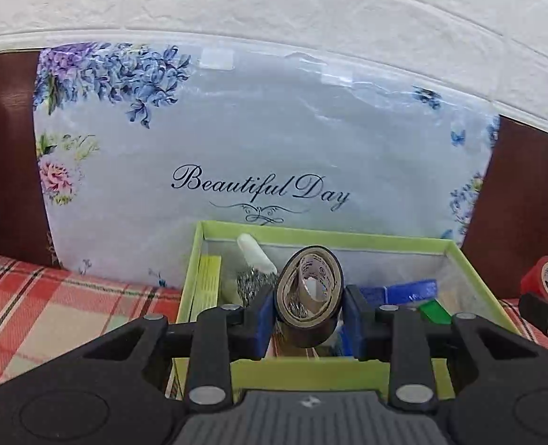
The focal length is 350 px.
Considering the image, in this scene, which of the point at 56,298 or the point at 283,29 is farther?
the point at 56,298

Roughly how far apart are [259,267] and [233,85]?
16.7 cm

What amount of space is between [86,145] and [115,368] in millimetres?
295

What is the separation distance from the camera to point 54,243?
1.163 feet

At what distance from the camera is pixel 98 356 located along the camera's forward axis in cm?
7.9

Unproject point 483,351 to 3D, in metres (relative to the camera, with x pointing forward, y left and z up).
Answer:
(0.069, -0.049, -0.032)

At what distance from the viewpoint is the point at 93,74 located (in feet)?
0.895

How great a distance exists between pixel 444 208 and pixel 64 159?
0.401m

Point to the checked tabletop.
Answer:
(8, 313)

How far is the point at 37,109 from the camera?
0.915ft

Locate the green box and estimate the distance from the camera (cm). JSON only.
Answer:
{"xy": [315, 372], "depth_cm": 21.5}

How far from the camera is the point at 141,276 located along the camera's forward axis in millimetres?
380

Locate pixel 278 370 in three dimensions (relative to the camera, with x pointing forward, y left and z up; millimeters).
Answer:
(212, -1, -95)

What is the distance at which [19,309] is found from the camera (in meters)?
0.295

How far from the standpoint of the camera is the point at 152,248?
36.1 centimetres

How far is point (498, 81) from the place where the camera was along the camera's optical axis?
303mm

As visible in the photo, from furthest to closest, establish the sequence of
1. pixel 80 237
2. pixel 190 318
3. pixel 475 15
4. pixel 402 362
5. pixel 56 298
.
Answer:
pixel 80 237
pixel 56 298
pixel 475 15
pixel 190 318
pixel 402 362

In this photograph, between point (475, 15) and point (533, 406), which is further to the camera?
point (475, 15)

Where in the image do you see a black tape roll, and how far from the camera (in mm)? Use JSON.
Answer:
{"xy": [310, 297], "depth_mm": 136}

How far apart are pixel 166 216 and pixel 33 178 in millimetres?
164
